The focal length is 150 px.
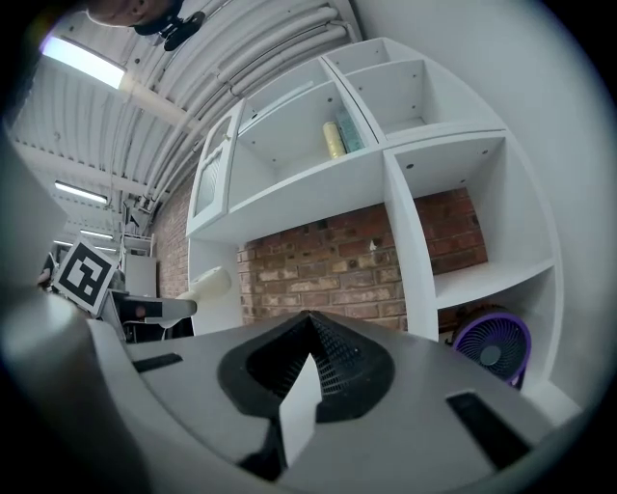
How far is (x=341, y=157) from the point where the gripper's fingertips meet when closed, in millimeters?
262

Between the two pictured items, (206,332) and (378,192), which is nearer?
(378,192)

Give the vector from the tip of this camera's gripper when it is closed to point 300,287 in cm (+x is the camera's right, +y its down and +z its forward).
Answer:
(-3.9, 14.0, 50.2)

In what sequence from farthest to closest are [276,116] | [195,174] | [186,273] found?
1. [195,174]
2. [186,273]
3. [276,116]

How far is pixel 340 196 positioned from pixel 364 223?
20.4 centimetres

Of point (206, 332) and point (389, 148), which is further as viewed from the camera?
point (206, 332)

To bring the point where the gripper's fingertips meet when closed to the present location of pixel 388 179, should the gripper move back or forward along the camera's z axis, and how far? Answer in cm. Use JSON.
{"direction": "forward", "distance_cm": 14.4}

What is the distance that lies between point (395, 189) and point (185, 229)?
6.020ft

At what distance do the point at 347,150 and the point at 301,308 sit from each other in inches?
23.45

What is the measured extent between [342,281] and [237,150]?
24.96 inches

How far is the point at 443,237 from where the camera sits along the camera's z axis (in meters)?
0.399

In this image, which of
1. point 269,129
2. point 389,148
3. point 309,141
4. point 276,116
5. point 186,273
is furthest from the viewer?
point 186,273

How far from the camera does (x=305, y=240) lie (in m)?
0.630

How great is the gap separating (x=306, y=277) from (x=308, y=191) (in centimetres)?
38.0

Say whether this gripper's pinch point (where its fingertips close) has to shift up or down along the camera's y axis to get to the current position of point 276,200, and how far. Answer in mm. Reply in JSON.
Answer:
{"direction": "up", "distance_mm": 159}

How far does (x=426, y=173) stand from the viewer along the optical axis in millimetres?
256

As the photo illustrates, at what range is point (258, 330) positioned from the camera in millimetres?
74

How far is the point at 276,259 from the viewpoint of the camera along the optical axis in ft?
2.243

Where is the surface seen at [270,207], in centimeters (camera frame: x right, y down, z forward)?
(-11.3, -9.5, 39.3)

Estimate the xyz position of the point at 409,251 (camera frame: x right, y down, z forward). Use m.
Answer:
(0.176, 0.017, 0.233)

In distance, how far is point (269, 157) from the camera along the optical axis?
589mm

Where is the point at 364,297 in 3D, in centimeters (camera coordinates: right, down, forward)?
(19.5, 20.2, 49.2)

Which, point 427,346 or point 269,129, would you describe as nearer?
point 427,346

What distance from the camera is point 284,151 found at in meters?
0.568

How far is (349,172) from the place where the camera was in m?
0.279

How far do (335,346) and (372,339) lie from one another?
22 mm

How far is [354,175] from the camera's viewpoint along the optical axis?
11.39 inches
